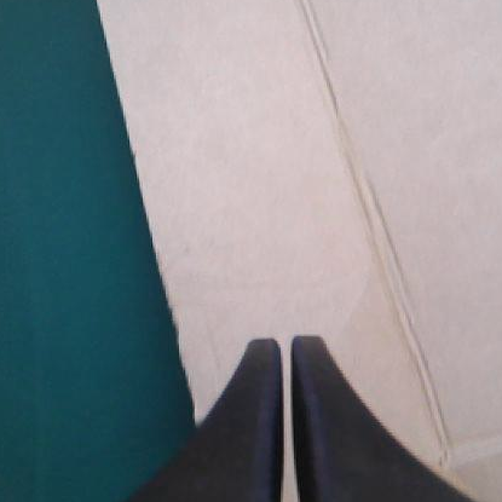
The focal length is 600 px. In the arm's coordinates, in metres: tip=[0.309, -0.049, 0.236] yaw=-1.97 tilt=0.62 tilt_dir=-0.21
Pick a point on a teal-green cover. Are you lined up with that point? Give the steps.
Teal-green cover: pixel (6, 266)
Going straight down, the gripper lands at: (333, 374)
Gap right in the picture ~ -0.170 m
Gap up in the picture ~ 0.061 m
Picture right, in the arm's axes = (cos(yaw), sin(yaw)) = (cos(-1.97), sin(-1.97)) = (-0.389, -0.921)
Picture up, in the arm's axes = (-sin(yaw), cos(yaw)) = (0.921, -0.389)
Move = gap right * picture right + gap up * picture up = -0.170 * (-0.389, -0.921) + 0.061 * (0.921, -0.389) = (0.122, 0.133) m
Target = tip + move = (0.309, -0.049) + (0.122, 0.133) = (0.431, 0.084) m
Length of the move = sqrt(0.122**2 + 0.133**2) = 0.180 m
Lined up (within 0.02 m)? 0.180 >= 0.02, so no
